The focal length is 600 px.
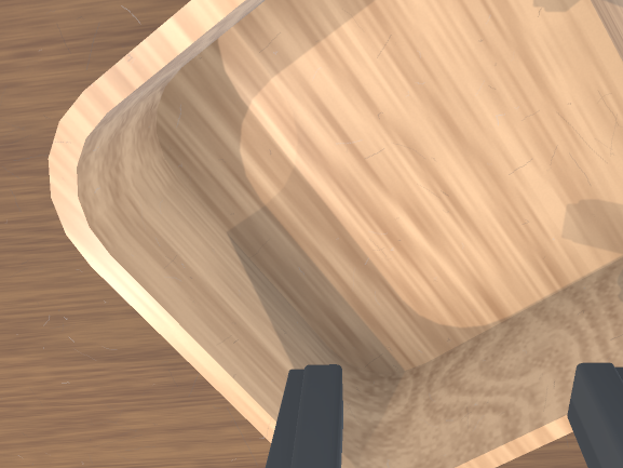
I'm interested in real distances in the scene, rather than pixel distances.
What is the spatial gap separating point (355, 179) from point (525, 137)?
0.067 meters

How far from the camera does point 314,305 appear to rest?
10.44 inches

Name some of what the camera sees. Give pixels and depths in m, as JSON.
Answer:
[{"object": "bin", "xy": [432, 198], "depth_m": 0.236}]

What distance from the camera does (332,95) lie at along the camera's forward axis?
0.223 meters

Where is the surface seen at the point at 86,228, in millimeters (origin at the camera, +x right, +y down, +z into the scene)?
(-66, -2, 185)

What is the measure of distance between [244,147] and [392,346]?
4.36 inches

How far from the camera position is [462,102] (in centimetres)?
21.8

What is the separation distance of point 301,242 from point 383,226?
0.035 meters

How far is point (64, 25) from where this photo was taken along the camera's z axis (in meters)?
0.227

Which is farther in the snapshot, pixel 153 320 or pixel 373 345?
pixel 373 345

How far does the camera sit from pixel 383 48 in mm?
213

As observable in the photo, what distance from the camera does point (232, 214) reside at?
0.250 meters

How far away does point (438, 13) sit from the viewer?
8.09 inches

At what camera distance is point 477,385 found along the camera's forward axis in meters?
0.237

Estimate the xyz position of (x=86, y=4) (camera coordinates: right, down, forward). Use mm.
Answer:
(-80, -83, 223)

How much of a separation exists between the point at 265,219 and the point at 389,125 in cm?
6.5
